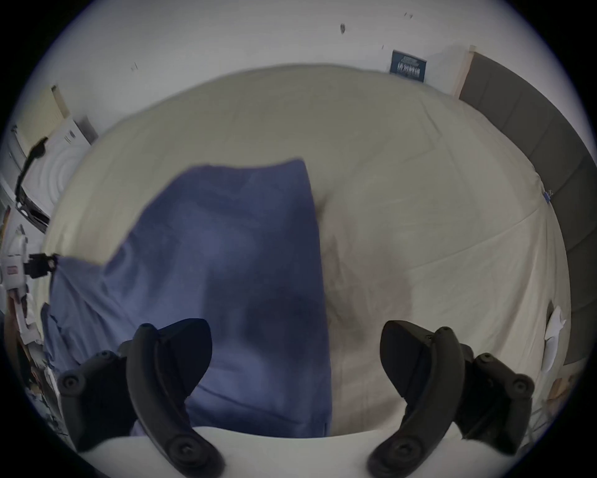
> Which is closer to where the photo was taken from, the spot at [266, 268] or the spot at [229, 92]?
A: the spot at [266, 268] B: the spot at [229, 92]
A: the spot at [266, 268]
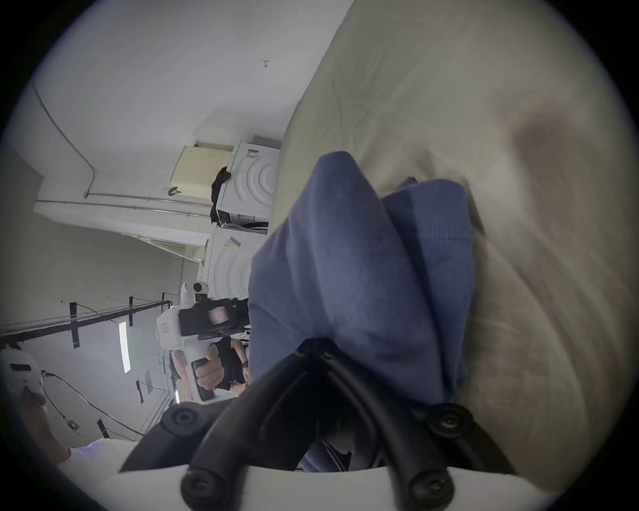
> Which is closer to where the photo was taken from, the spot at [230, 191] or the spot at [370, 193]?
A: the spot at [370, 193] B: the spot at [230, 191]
A: the spot at [370, 193]
